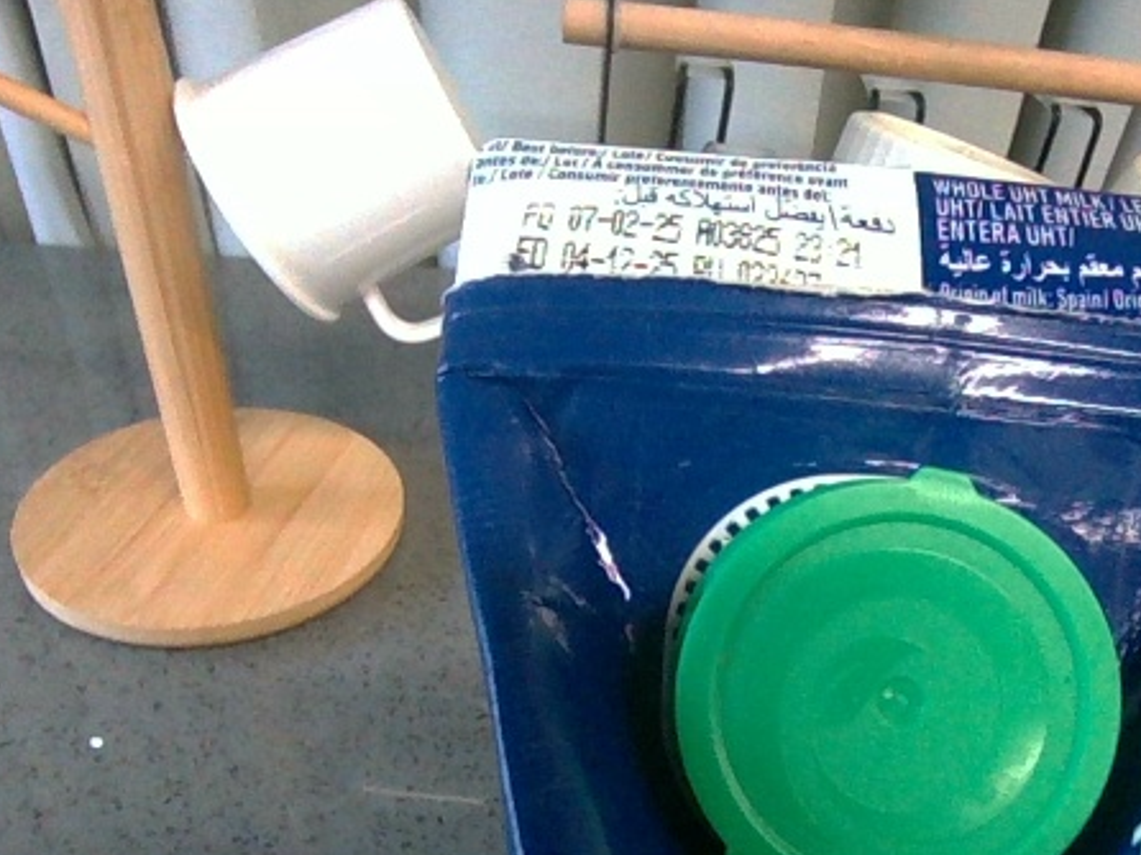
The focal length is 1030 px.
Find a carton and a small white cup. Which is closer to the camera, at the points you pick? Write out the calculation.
Carton: at (873, 331), depth ≈ 7.6 cm
Small white cup: at (331, 152), depth ≈ 27.0 cm
Depths: 7.6 < 27.0
Answer: carton
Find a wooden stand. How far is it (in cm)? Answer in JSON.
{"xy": [152, 282], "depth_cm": 29.7}
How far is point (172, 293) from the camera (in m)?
0.300
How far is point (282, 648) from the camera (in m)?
0.330
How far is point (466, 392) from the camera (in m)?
0.074
